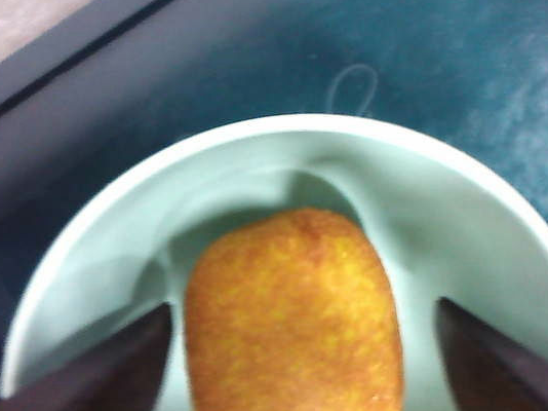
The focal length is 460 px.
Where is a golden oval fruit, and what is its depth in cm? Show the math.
Location: (291, 329)
Edge pixels: (185, 327), (398, 327)
Size in pixels = 398 - 185 = 213 px
Actual size ≈ 5.1 cm
Depth = focal length * actual size / size in pixels = 460 * 5.1 / 213 = 11.0 cm
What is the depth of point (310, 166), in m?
0.13
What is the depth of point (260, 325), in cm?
10.4
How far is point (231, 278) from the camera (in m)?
0.11
